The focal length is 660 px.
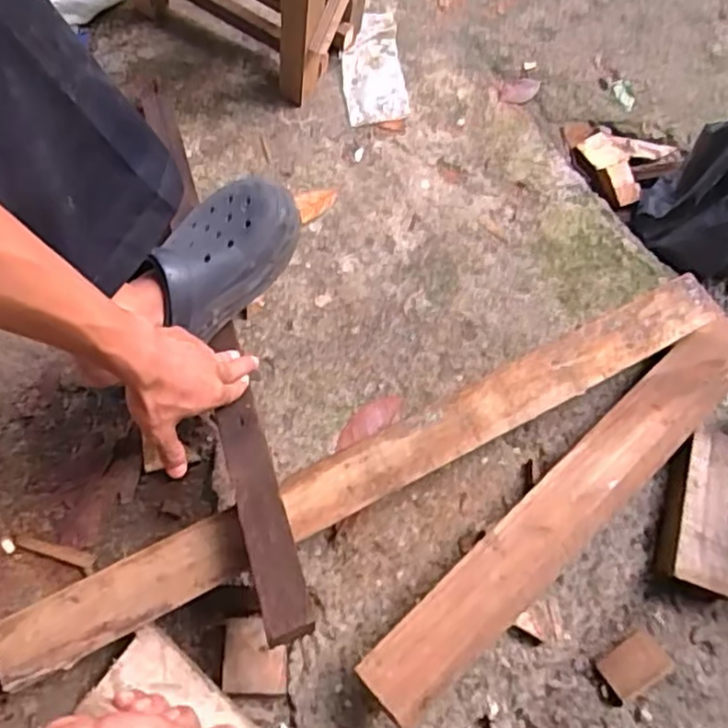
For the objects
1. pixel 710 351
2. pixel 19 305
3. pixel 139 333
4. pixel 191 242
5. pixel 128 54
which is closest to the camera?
pixel 19 305

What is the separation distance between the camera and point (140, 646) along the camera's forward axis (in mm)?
668

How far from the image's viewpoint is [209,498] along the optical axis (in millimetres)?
749

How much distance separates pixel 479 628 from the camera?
0.65m

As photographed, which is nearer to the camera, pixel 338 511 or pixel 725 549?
pixel 338 511

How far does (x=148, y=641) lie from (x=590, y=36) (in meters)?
1.04

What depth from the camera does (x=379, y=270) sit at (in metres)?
0.86

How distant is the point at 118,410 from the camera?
788mm

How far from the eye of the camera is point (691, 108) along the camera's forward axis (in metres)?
1.02

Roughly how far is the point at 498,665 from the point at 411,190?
1.818 ft

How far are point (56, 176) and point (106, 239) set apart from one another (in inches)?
3.35

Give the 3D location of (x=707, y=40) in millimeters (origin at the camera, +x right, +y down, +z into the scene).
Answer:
(535, -515, 1053)

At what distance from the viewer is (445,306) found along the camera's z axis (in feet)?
2.80

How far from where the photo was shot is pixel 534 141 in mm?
965

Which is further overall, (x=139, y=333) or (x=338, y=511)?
(x=338, y=511)

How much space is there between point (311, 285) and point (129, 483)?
31.8cm

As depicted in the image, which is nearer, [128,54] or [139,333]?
[139,333]

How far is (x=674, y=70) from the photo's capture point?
103.3 cm

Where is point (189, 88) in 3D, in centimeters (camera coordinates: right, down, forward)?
(-26.9, -42.3, 93.7)

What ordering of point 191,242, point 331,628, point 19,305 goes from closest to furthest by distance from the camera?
point 19,305
point 191,242
point 331,628

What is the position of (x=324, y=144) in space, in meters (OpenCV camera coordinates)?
(-0.060, -0.320, 0.924)

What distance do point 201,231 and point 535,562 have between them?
0.45 meters

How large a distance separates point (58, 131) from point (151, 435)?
25.1 cm
